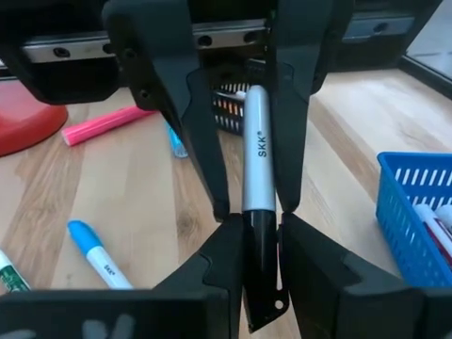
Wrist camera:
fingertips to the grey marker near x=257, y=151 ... 0.026 m.
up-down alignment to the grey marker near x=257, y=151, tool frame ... 0.024 m up.
